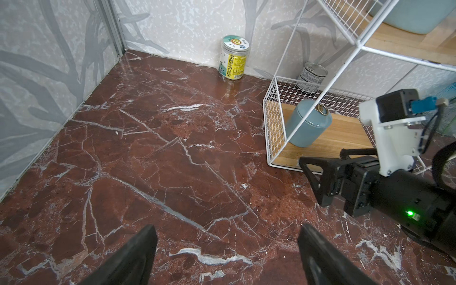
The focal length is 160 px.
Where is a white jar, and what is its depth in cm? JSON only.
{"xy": [235, 45], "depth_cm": 44.0}
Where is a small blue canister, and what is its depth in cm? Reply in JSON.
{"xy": [319, 120], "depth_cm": 31.6}
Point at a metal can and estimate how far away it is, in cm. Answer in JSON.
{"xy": [314, 72], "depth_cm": 48.7}
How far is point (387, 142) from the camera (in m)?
0.195
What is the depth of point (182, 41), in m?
0.494
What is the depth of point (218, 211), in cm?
28.2
